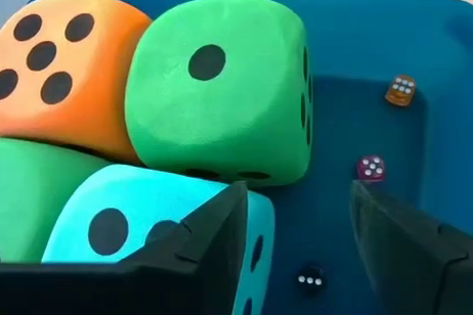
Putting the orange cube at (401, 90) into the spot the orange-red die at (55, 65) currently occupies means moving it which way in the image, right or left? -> left
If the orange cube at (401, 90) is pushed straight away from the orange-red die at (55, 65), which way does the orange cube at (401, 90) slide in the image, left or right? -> right
